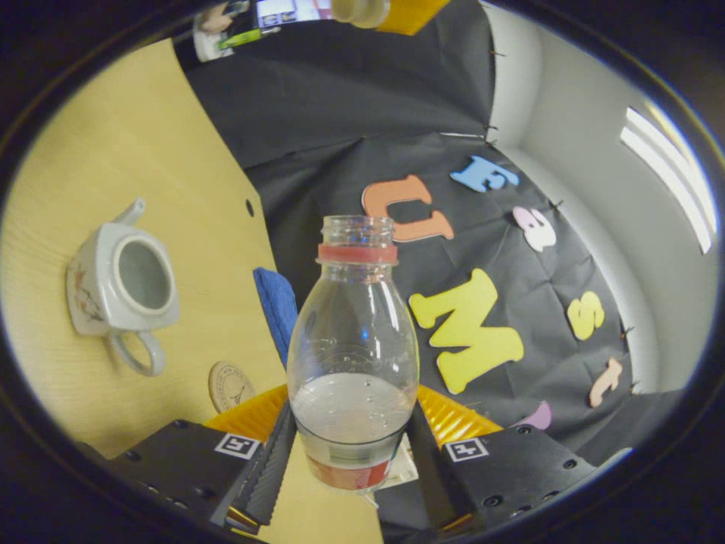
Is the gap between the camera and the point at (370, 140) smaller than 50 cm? nope
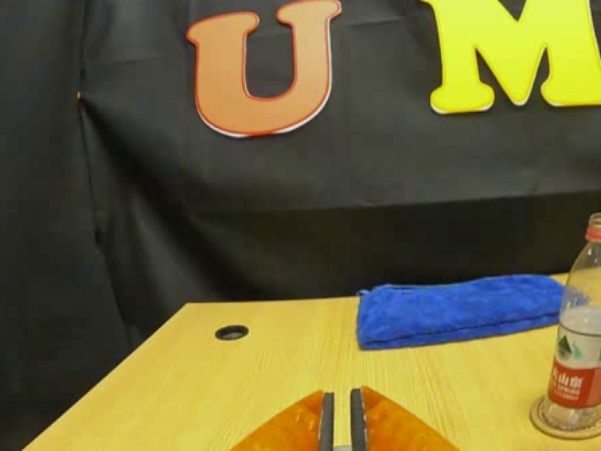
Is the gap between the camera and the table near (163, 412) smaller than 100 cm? yep
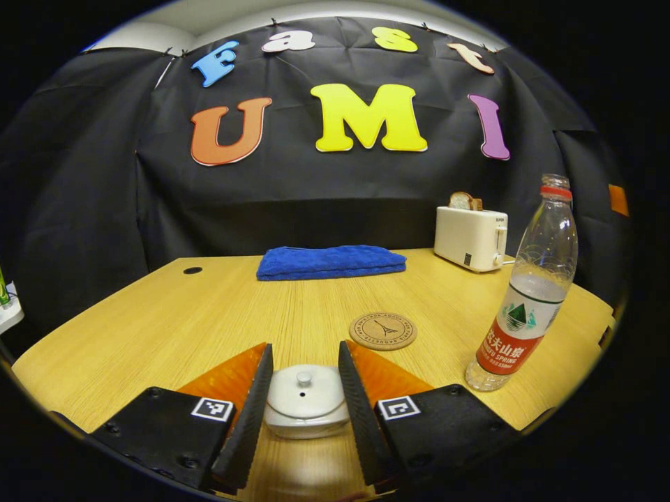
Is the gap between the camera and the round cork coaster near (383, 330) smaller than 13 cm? nope
